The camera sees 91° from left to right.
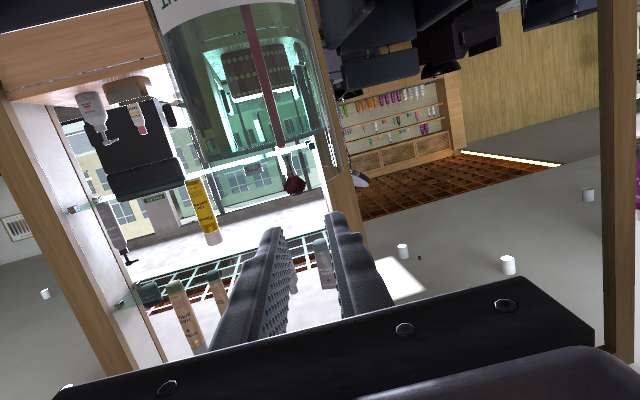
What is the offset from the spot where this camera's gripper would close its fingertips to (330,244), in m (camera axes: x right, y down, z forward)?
(0.012, -0.003, -0.044)

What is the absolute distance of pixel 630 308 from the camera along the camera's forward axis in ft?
4.111

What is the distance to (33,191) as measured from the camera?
2.891 ft

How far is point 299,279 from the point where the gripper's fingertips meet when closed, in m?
2.712

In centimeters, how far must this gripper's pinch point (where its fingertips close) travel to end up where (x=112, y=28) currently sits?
97.7

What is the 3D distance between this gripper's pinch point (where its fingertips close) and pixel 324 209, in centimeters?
445.6

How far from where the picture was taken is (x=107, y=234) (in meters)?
1.108

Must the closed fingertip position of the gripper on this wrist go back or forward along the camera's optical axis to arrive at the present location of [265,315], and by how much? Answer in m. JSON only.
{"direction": "back", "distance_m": 0.080}

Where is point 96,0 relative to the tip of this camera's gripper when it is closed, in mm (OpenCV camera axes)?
(-225, -230, 145)

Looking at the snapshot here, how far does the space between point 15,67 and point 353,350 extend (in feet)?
3.869

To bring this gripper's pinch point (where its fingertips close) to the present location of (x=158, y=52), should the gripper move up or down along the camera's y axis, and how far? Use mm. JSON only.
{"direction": "up", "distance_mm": 426}

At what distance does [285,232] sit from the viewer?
4.036 meters

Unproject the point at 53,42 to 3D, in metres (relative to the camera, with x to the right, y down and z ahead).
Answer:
(-0.699, -0.413, 0.832)

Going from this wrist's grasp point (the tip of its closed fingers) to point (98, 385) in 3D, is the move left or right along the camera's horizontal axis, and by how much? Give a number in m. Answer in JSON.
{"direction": "left", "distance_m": 0.043}

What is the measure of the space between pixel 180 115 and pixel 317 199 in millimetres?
2661

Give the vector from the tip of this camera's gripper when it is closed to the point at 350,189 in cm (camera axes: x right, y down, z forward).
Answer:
(10.3, -5.5, 81.1)

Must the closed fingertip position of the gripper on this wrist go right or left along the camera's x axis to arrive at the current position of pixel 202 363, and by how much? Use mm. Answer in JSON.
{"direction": "left", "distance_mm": 19}

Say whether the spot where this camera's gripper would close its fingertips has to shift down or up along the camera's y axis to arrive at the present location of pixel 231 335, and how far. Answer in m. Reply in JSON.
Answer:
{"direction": "down", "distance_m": 0.018}

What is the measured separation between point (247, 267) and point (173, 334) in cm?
277.1

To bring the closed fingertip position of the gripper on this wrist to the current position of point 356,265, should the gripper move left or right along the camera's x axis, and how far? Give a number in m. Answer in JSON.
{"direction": "right", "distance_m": 0.020}
